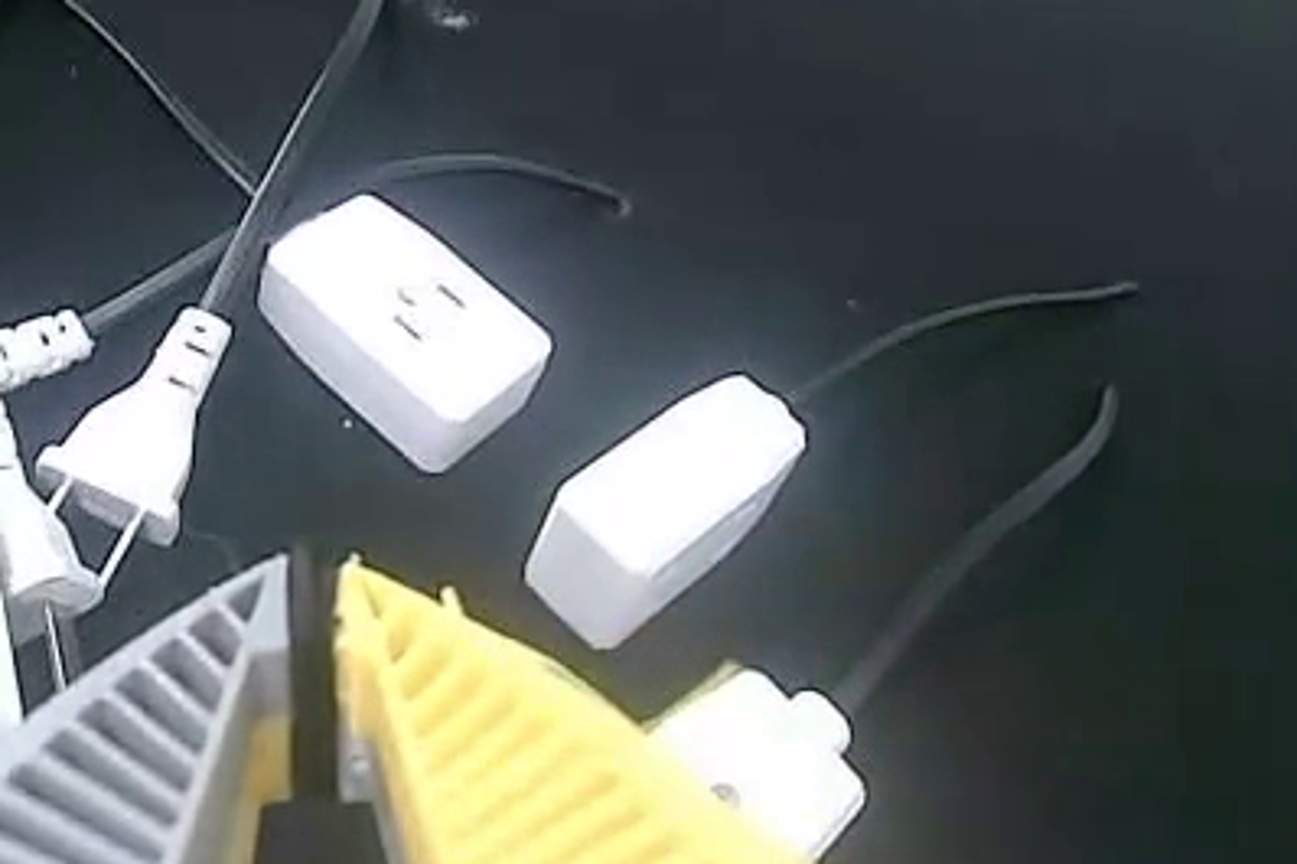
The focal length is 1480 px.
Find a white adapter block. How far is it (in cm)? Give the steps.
Location: (382, 311)
Endpoints: (295, 233), (504, 419)
Apparent size = √((504 - 295)² + (419 - 233)²) = 280 px
Real size ≈ 5.0 cm
Distance = focal length · real size / apparent size = 1480 · 5.0 / 280 = 26.4 cm
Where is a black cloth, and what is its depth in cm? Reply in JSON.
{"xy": [1207, 767], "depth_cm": 27.0}
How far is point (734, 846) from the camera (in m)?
0.085
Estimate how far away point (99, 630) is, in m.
0.228
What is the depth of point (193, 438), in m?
0.242
